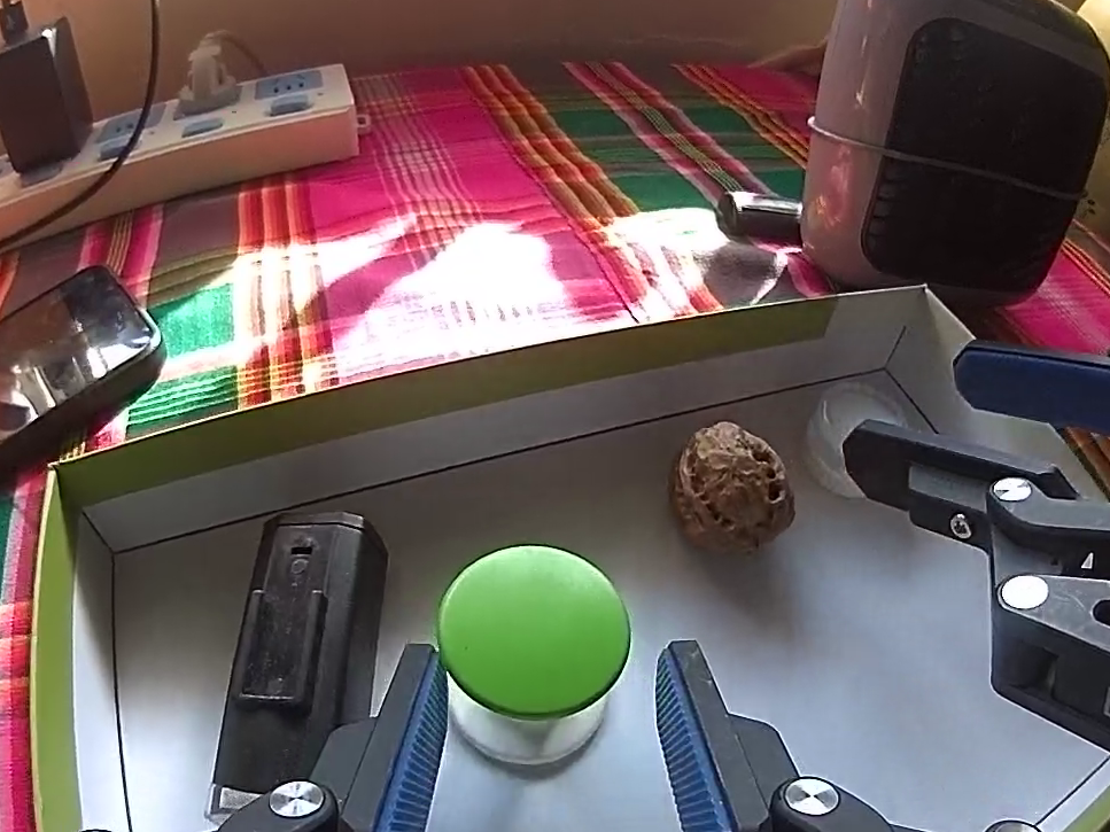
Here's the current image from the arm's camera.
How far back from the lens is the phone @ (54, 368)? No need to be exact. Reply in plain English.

The camera is 18 centimeters from the phone @ (54, 368).

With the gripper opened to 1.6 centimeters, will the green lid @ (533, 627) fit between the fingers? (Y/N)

N.

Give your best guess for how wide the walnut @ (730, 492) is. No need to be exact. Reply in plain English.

Best guess: 3 centimeters.

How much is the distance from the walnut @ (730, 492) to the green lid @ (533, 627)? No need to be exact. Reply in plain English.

I'd say 6 centimeters.

